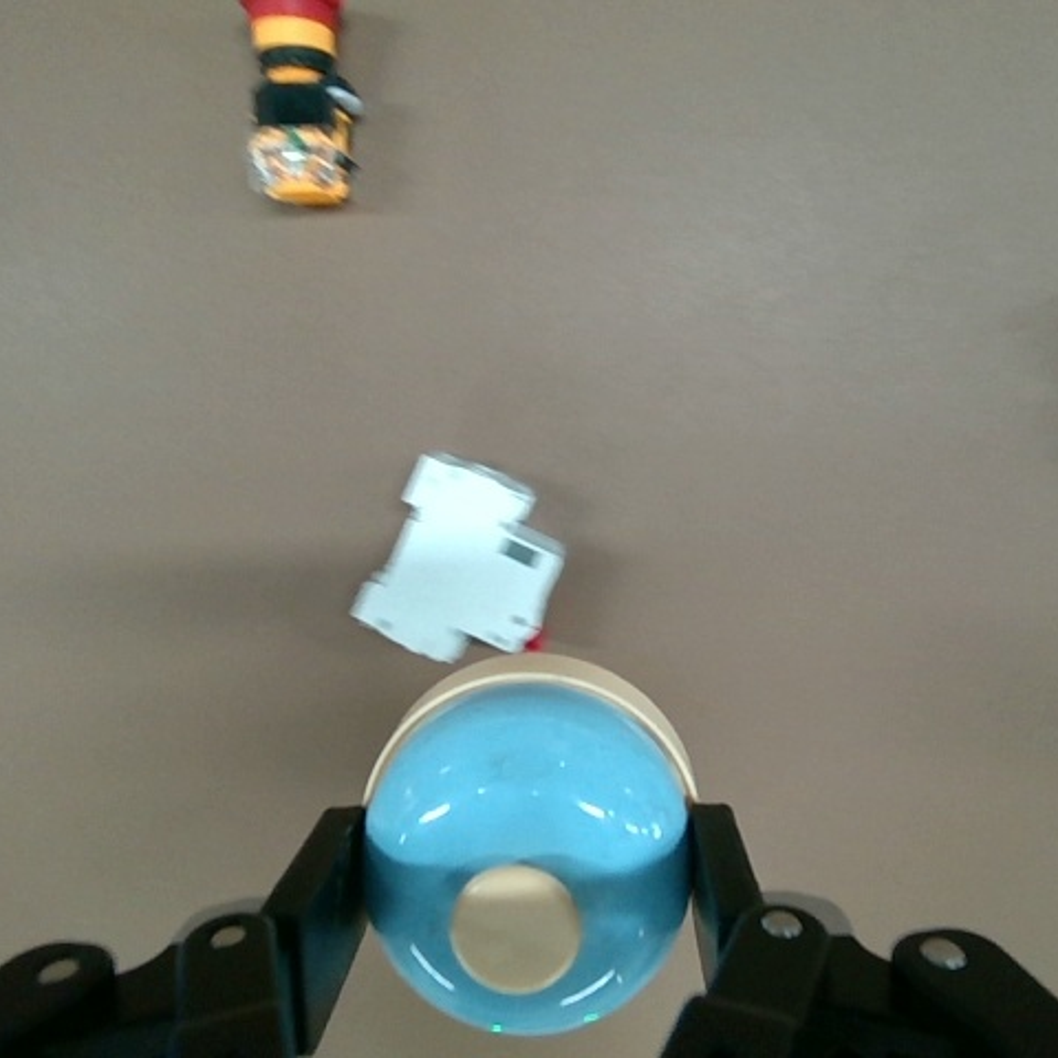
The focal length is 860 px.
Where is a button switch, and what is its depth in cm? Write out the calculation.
Pixel: (294, 111)
Opposite edges: (254, 105), (360, 100)
Apparent size = sqrt((360 - 254)^2 + (105 - 100)^2) = 106 px
Real size: about 4.0 cm
Distance from the camera = focal length * real size / apparent size = 860 * 4.0 / 106 = 32.5 cm
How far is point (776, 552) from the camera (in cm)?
37.3
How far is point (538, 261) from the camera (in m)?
0.355
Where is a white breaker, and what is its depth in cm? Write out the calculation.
Pixel: (459, 563)
Opposite edges: (428, 657), (508, 477)
Apparent size = sqrt((508 - 428)^2 + (657 - 477)^2) = 197 px
Real size: about 8.0 cm
Distance from the camera = focal length * real size / apparent size = 860 * 8.0 / 197 = 34.9 cm
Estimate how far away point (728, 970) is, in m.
0.103
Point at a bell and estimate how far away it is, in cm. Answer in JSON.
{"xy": [527, 849], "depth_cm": 12.9}
